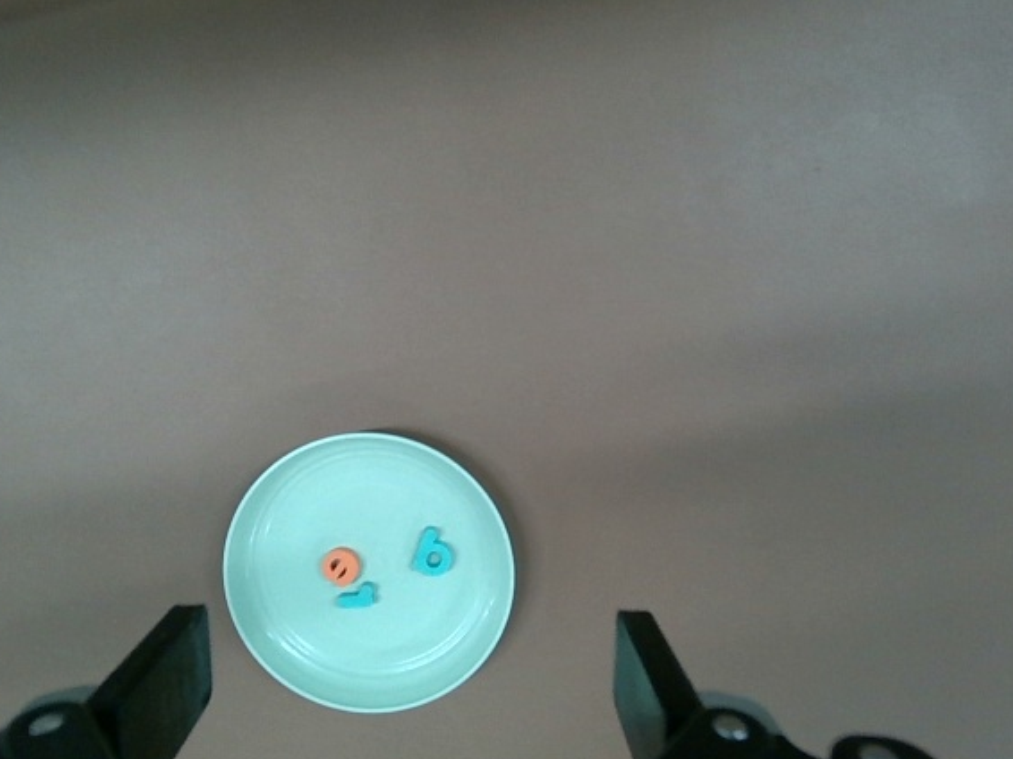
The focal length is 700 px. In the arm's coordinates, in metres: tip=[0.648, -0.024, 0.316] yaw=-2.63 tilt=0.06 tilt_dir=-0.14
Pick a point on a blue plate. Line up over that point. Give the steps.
Blue plate: pixel (391, 639)
Spot straight below the gripper: (465, 421)
Error right in the image ≈ -0.055 m
Error up in the image ≈ -0.159 m
Image right, in the arm's axes = (cos(yaw), sin(yaw)) = (cos(-2.63), sin(-2.63)) = (-0.872, -0.490)
Image up, in the arm's axes = (-sin(yaw), cos(yaw)) = (0.490, -0.872)
Move = error right × image right + error up × image up = -0.055 × (-0.872, -0.490) + (-0.159) × (0.490, -0.872) = (-0.030, 0.166) m
Goal = tip + move = (0.648, -0.024) + (-0.030, 0.166) = (0.618, 0.142) m
Distance to move = √((-0.030)² + 0.166²) = 0.169 m
Lined up to begin with (within 0.02 m)? 0.169 ≥ 0.02, so no
